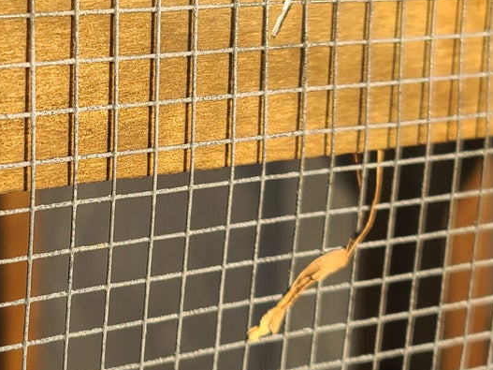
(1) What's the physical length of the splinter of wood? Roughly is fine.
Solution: Estimated 3 cm.
